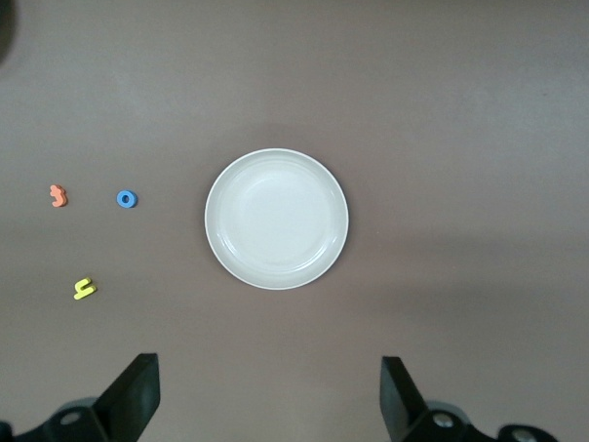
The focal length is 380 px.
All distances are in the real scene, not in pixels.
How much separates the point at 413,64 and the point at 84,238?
1.742ft

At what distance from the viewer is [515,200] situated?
1.740 feet

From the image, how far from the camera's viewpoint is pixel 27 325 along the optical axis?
588 mm

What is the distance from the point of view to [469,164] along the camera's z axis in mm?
524

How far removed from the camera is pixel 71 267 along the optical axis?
56.9 cm

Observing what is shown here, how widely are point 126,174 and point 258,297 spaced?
0.262m

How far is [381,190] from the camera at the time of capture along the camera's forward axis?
21.04 inches

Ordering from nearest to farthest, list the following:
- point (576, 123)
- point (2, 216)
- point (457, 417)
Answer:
point (457, 417), point (576, 123), point (2, 216)

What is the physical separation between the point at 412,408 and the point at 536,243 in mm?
532

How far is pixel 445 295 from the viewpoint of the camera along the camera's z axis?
55.7 centimetres

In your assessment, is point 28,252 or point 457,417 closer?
point 457,417

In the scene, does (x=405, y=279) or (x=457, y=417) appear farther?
(x=405, y=279)

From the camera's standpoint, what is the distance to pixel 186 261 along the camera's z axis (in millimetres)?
561

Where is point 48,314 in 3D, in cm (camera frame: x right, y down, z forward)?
(-38.4, 14.6, 58.4)

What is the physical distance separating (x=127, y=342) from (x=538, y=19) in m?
0.746

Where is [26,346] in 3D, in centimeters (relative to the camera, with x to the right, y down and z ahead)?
(-42.5, 20.0, 59.4)

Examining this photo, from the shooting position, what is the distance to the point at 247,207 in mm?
539
